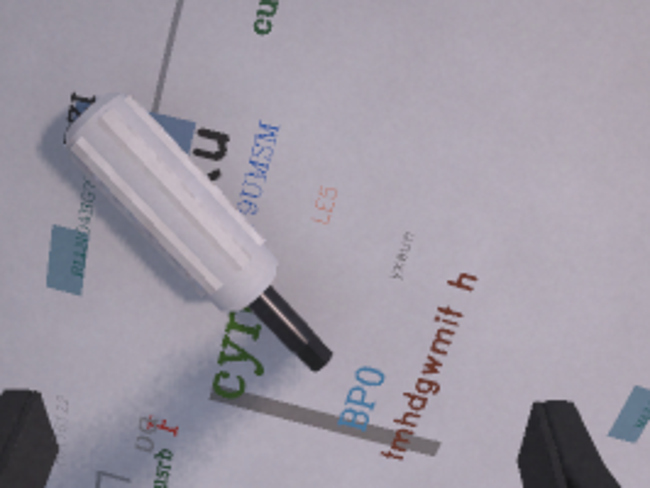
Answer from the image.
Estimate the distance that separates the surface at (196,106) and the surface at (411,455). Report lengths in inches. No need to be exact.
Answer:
roughly 6 inches
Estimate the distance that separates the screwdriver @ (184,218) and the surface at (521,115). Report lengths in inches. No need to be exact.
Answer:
roughly 4 inches
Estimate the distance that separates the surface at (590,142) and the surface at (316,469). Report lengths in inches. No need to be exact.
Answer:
roughly 6 inches
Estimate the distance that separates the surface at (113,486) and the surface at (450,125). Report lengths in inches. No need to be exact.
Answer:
roughly 7 inches
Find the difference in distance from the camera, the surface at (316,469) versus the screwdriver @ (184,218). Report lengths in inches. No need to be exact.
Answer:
The surface at (316,469) is farther by 2 inches.
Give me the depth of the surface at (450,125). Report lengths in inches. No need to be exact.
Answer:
The surface at (450,125) sits about 8 inches away.
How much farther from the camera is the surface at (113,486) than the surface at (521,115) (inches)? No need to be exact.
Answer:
by 2 inches
